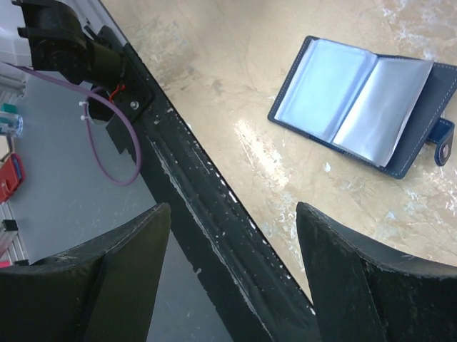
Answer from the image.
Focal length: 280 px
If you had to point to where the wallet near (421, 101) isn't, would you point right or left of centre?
Left.

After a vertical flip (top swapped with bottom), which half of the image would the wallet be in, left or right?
Right.

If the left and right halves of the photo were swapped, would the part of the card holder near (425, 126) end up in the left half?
Yes.

